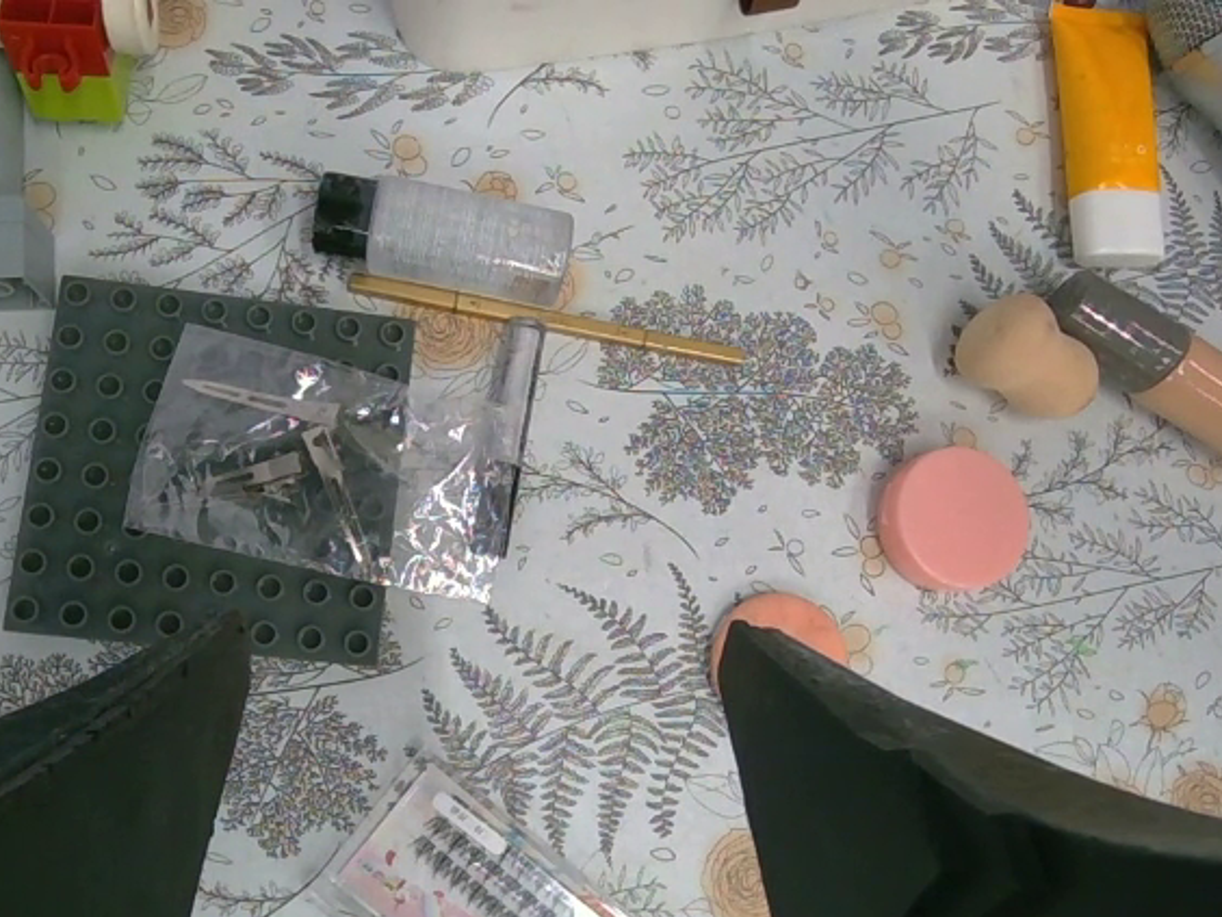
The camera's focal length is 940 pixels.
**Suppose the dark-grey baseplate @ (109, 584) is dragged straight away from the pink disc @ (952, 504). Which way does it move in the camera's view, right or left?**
Left

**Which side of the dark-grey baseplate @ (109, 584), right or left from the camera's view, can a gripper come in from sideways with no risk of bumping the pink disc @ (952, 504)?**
Left

